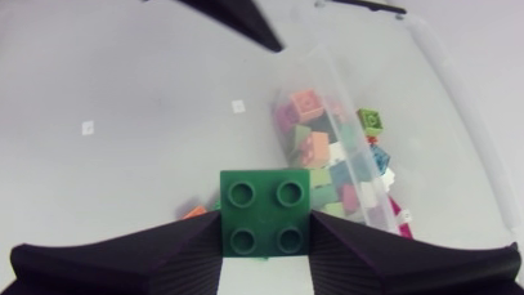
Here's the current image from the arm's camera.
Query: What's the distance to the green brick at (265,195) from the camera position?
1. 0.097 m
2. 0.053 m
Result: 1
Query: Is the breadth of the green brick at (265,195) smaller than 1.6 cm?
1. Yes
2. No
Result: 2
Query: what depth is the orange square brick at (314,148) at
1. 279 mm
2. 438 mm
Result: 1
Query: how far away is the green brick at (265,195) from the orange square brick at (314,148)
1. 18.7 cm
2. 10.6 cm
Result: 1
